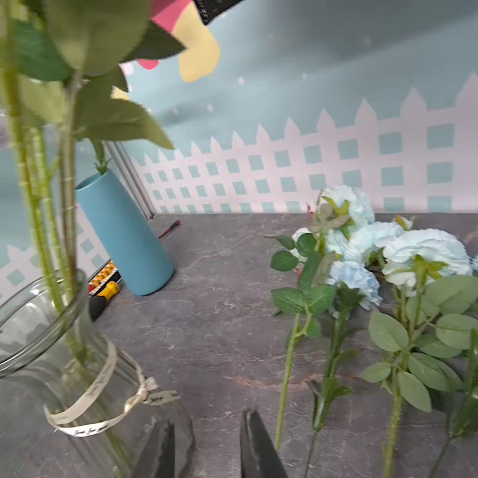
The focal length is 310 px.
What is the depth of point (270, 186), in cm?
65.1
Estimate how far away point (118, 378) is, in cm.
25.6
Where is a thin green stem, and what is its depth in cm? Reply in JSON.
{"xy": [397, 395], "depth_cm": 27.5}
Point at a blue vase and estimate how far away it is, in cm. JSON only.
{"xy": [142, 261], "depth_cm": 55.7}
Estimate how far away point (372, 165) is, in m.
0.51
